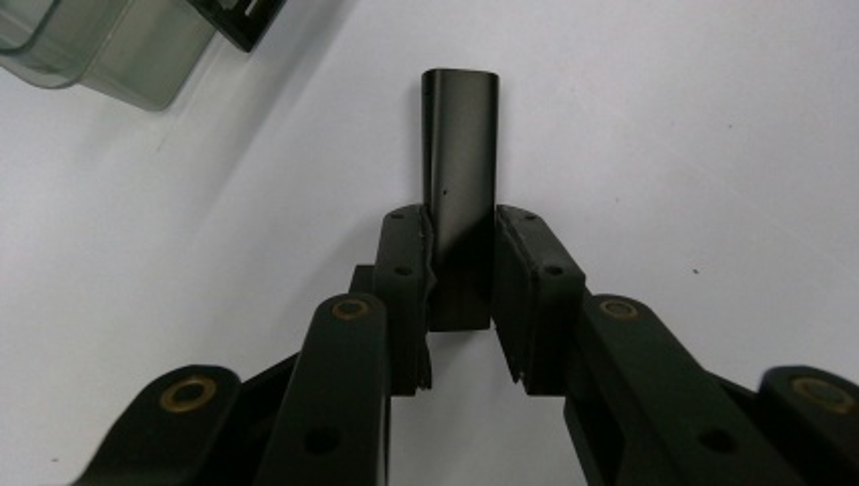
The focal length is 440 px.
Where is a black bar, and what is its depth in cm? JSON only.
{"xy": [460, 92], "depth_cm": 9.1}
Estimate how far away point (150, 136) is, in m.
0.11
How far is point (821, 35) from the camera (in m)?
0.11
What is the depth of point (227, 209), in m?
0.11
